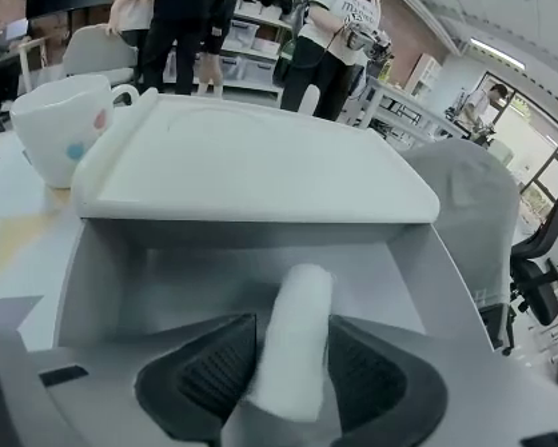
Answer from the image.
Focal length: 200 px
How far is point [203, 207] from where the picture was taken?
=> approx. 0.095 m
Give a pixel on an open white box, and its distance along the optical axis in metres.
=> [130, 272], 0.120 m
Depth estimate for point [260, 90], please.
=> approx. 2.666 m
